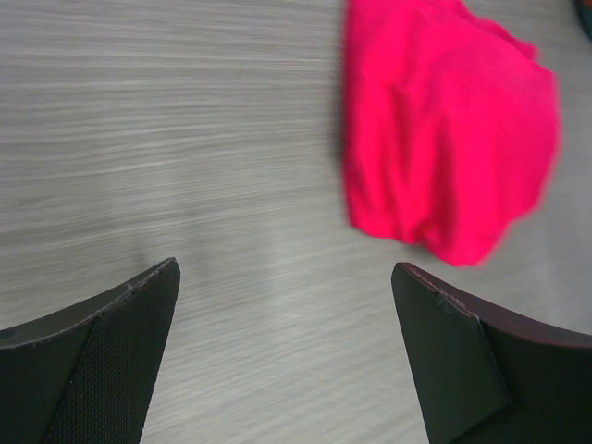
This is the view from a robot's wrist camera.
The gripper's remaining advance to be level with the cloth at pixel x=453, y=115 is 0.152 m.
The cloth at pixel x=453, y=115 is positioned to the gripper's right.
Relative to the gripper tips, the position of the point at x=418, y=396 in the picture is lower.
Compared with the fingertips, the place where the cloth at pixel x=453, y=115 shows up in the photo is higher.
